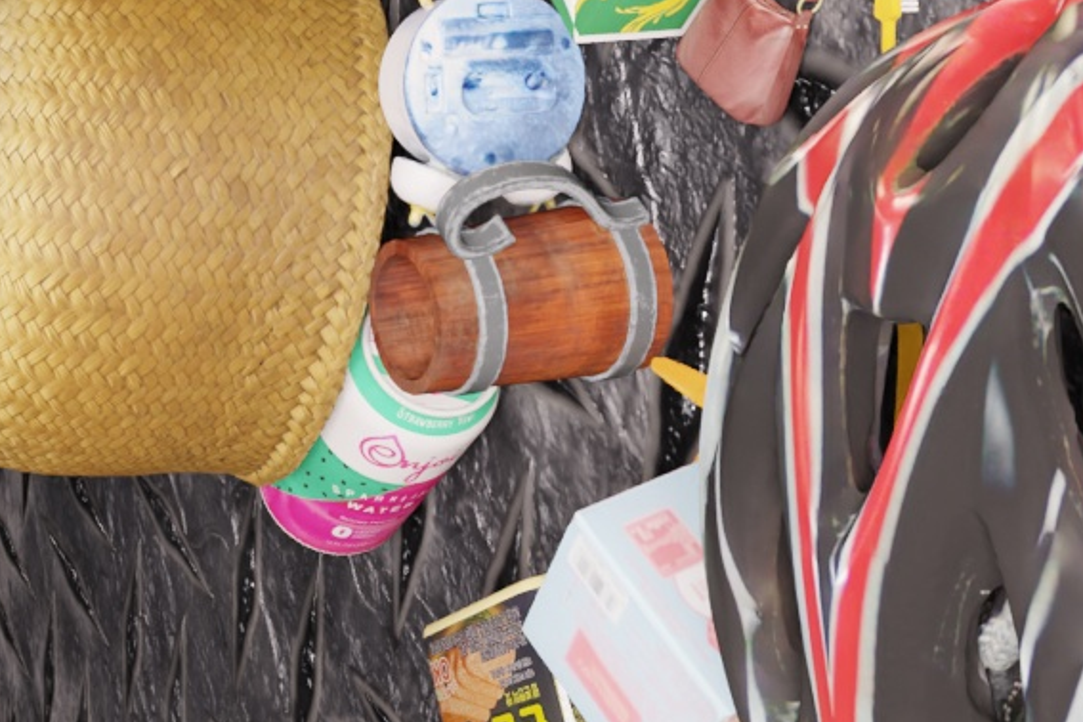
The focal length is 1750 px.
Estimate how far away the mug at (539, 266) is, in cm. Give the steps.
Edges: (372, 281), (671, 283)
Actual size ≈ 12.8 cm
Apparent size = √((671 − 372)² + (283 − 281)²) = 299 px
Depth = focal length × actual size ÷ apparent size = 1750 × 12.8 ÷ 299 = 74.9 cm
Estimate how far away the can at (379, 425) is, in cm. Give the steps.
Edges: (266, 507), (499, 392)
Actual size ≈ 13.6 cm
Apparent size = √((499 − 266)² + (507 − 392)²) = 260 px
Depth = focal length × actual size ÷ apparent size = 1750 × 13.6 ÷ 260 = 91.5 cm
